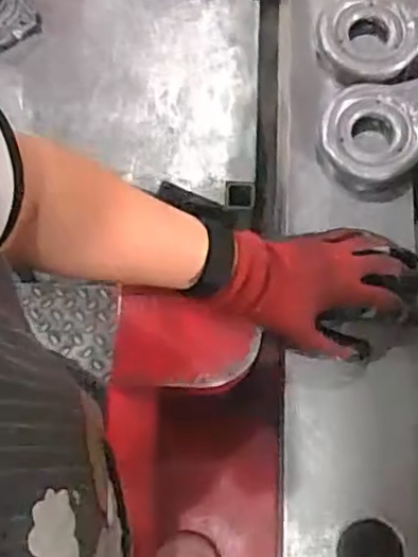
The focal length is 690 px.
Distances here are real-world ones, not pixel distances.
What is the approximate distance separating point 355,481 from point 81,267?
28.8 centimetres

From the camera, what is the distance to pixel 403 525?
551 mm

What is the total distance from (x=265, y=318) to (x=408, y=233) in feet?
0.553

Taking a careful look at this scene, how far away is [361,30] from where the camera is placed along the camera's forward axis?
2.187 ft

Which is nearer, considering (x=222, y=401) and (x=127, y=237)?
(x=127, y=237)

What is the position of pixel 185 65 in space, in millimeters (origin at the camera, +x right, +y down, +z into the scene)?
(-37, -337, 1072)

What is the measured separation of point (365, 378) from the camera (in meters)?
0.573

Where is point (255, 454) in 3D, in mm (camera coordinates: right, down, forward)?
(41, 155, 610)

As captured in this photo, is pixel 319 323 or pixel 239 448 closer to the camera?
pixel 319 323

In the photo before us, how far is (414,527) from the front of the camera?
54.9 cm

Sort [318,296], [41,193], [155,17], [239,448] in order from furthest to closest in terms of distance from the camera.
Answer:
[155,17], [239,448], [318,296], [41,193]

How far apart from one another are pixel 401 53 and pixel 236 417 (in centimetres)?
37.5

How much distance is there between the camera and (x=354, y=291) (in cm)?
54.4

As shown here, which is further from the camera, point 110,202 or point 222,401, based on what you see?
point 222,401

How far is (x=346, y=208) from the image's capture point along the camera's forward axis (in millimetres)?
632

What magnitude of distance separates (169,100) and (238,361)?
2.008 feet

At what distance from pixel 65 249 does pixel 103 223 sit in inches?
1.22

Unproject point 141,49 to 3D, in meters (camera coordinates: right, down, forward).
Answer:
(-0.108, -0.369, 1.095)

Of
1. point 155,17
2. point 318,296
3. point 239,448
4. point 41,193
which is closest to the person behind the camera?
point 41,193

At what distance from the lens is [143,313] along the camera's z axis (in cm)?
56.3

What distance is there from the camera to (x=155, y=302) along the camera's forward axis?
22.30 inches

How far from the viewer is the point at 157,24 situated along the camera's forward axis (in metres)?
1.121

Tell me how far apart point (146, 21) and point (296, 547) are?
87.4cm
